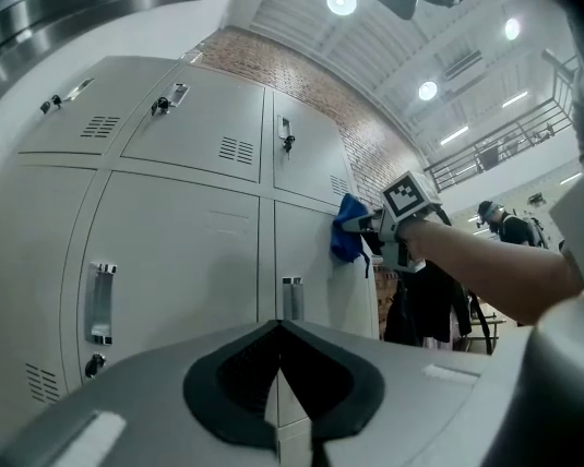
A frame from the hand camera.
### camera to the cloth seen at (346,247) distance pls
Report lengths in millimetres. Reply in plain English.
Looking through the camera, the cloth seen at (346,247) is about 352mm away.

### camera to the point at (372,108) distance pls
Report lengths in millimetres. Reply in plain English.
Looking through the camera, the point at (372,108) is about 3277mm away.

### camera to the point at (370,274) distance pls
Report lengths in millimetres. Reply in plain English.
Looking through the camera, the point at (370,274) is about 404mm away.

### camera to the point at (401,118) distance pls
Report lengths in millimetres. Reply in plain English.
Looking through the camera, the point at (401,118) is about 3460mm away.

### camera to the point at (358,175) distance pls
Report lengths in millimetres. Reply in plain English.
Looking through the camera, the point at (358,175) is about 1693mm away.

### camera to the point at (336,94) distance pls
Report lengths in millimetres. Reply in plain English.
Looking through the camera, the point at (336,94) is about 2433mm away.

